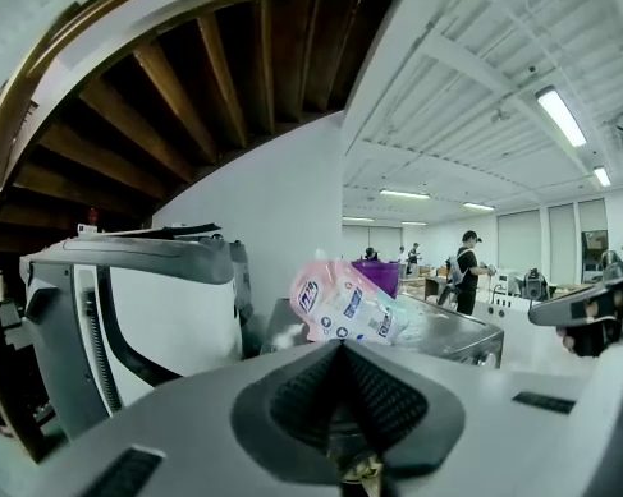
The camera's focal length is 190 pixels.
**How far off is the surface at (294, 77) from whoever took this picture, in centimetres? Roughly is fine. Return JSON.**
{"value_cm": 107}

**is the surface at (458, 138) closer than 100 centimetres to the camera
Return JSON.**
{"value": false}

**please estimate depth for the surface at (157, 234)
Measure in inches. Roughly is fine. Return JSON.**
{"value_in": 19}

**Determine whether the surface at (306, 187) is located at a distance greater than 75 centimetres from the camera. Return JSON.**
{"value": true}

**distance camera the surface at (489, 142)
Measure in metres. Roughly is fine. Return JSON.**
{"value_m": 1.77}

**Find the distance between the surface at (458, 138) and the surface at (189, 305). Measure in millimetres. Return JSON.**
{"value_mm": 3114}

